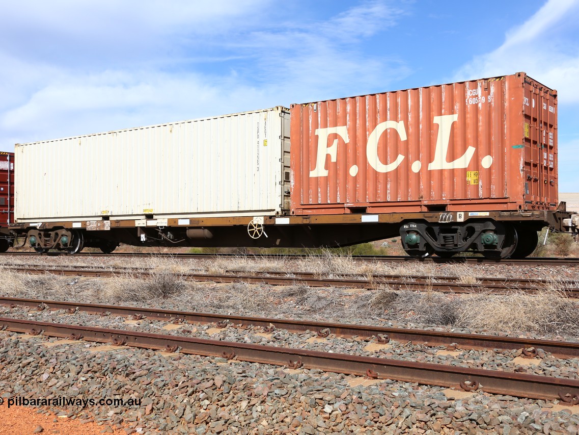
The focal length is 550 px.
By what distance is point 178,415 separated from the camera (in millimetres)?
3789

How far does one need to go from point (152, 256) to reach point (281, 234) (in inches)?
178

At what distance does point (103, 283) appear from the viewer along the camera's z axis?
10.1m

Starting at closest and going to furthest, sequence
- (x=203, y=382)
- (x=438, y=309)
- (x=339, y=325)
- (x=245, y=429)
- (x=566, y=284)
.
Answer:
(x=245, y=429) < (x=203, y=382) < (x=339, y=325) < (x=438, y=309) < (x=566, y=284)

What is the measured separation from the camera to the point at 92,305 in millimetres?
7629

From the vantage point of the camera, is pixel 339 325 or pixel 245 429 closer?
pixel 245 429

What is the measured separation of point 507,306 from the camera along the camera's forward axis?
6.24 meters

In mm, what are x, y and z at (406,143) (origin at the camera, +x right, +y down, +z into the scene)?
(2538, -1611, 11818)

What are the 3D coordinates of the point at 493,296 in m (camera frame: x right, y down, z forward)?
(2.70, 1.05, 7.23)

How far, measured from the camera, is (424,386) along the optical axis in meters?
4.01

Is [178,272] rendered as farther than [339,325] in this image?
Yes

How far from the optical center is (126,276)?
34.8ft

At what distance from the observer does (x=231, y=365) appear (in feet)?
15.3

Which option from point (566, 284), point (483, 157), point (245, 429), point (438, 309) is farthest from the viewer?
point (483, 157)

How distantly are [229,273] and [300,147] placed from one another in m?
3.64

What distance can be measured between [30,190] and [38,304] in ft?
37.4

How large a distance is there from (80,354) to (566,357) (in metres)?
4.32

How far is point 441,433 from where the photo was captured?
10.7 ft

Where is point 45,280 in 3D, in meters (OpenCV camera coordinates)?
(-4.74, 1.22, 10.63)

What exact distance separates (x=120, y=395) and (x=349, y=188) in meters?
8.96

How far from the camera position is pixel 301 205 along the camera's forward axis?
43.3ft

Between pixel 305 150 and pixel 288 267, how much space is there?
2843 millimetres

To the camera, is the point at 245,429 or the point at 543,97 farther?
the point at 543,97
